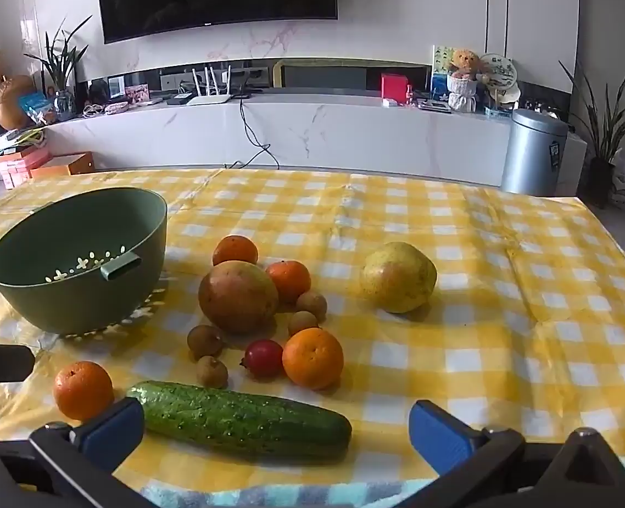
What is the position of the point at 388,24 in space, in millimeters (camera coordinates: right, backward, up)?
(377, -1725, 1097)

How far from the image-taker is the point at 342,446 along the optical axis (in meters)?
0.238

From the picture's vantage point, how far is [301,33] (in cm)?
181.1

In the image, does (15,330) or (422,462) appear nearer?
(422,462)

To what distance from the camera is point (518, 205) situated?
0.605m

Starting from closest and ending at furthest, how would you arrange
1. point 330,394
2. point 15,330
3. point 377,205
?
point 330,394
point 15,330
point 377,205

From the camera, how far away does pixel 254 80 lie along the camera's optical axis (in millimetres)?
1971

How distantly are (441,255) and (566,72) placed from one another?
6.262ft

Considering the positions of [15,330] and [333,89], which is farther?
[333,89]

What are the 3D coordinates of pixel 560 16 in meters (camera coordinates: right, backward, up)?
(1.243, -1.516, 1.217)

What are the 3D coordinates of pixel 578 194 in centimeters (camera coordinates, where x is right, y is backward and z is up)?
(133.6, -174.4, 33.9)

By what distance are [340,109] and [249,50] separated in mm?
594

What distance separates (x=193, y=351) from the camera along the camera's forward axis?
12.63 inches

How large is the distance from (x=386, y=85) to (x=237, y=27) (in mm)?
785

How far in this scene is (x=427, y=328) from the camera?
0.361 m

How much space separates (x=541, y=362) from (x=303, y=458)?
8.98 inches

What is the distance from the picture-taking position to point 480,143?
5.618 ft

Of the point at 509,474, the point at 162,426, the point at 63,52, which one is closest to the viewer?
the point at 509,474

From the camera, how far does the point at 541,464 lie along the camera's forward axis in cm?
7.4

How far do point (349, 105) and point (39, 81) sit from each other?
191.7 cm

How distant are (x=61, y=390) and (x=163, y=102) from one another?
1988mm

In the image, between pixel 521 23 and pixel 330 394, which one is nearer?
pixel 330 394

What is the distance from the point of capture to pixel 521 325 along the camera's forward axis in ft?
1.175
